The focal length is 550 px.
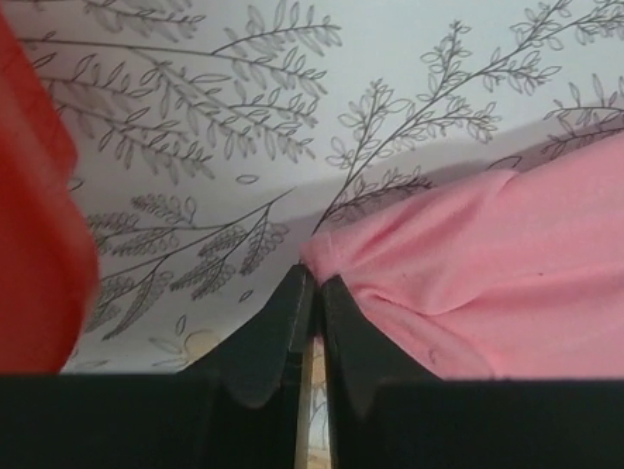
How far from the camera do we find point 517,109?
15.6 centimetres

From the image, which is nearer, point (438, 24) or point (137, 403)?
point (137, 403)

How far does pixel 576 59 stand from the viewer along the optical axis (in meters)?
0.154

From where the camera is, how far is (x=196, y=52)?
138 mm

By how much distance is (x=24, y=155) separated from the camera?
0.226ft

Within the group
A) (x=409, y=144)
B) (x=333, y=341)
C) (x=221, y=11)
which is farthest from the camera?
(x=409, y=144)

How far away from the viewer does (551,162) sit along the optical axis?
164 mm

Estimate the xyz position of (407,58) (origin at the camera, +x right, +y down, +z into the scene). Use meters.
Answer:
(0.026, -0.047, 0.147)

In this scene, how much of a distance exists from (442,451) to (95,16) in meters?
0.134

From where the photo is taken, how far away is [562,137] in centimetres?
16.2

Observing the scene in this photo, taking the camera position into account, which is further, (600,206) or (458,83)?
(600,206)

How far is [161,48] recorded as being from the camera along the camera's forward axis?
0.137 metres

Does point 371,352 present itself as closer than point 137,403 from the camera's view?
No

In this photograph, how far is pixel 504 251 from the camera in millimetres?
170

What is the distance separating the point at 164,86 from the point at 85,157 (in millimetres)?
28

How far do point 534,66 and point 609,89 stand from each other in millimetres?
26

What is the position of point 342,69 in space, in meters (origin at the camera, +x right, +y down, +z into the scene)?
(0.008, -0.044, 0.145)

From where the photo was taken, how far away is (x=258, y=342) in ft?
0.306

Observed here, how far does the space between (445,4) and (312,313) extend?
0.090m

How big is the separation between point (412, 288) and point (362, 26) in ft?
0.249

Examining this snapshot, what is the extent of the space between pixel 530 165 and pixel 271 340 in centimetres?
10.7

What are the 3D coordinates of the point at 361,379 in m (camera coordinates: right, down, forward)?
(0.007, 0.020, 0.077)

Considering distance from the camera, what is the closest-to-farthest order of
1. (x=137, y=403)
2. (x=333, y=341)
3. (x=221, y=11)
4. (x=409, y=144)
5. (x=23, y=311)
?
(x=137, y=403)
(x=23, y=311)
(x=333, y=341)
(x=221, y=11)
(x=409, y=144)
